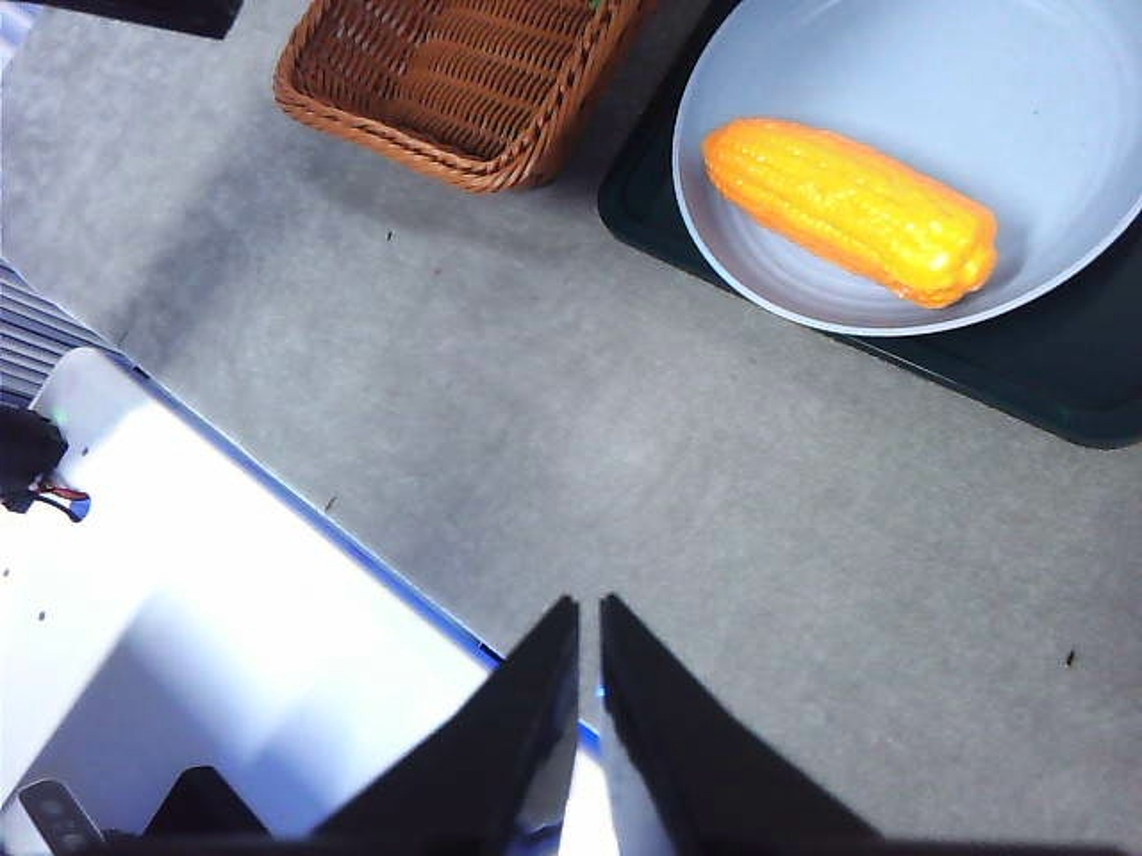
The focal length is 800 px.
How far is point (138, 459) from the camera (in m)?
0.491
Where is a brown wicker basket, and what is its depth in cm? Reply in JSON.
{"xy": [455, 81], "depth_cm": 46.6}
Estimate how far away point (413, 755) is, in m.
0.077
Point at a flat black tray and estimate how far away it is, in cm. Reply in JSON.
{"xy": [1053, 382], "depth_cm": 30.9}
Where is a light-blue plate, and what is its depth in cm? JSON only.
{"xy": [1000, 91], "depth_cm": 34.3}
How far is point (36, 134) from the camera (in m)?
0.654
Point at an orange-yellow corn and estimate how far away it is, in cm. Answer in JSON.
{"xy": [855, 209], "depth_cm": 31.5}
